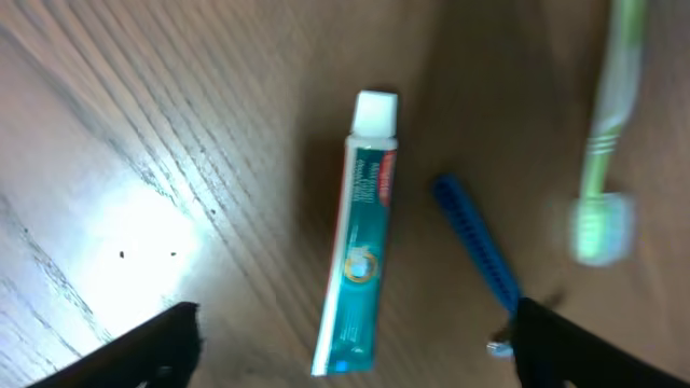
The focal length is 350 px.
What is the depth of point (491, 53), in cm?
16.6
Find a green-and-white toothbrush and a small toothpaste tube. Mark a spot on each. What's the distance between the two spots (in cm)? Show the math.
Green-and-white toothbrush: pixel (602, 215), depth ≈ 18.3 cm
Small toothpaste tube: pixel (343, 355), depth ≈ 18.2 cm
Difference across the image ≈ 15.5 cm
Depth difference = 18.3 - 18.2 = 0.1 cm
Distance = √(difference across the image² + depth difference²) = √(15.5² + 0.1²) = 15.5 cm
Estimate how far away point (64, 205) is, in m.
0.154
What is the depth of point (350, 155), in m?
0.152
